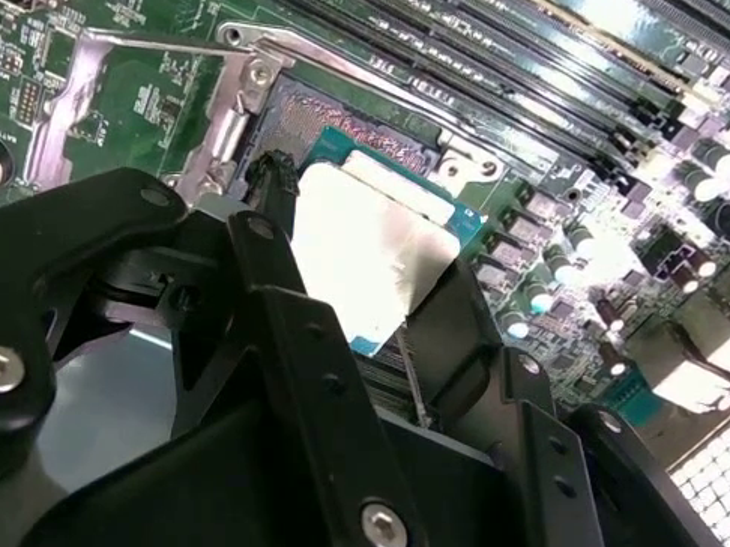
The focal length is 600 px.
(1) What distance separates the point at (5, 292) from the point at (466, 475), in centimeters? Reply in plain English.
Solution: A straight line from the point at (5, 292) to the point at (466, 475) would be 6.8 cm long.
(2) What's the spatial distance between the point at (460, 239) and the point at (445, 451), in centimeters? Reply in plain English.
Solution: The direct distance between the point at (460, 239) and the point at (445, 451) works out to 7.2 cm.
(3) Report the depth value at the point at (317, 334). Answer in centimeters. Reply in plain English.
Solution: Looking through the camera, the point at (317, 334) is about 8.8 cm away.
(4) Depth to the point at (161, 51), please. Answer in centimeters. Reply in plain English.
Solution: The point at (161, 51) has a depth from the camera of 18.4 cm.
